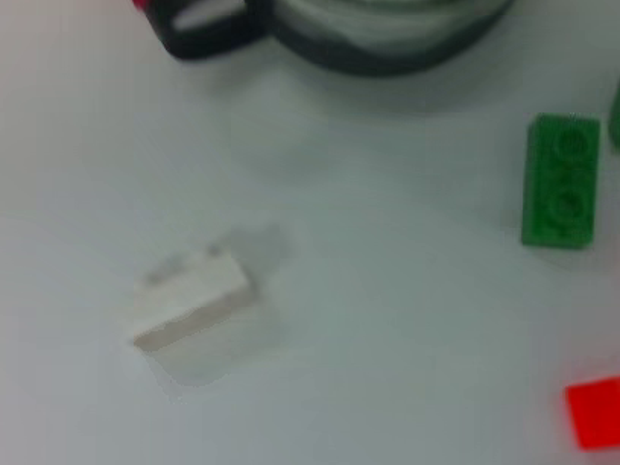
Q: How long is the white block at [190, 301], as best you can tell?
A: around 3 cm
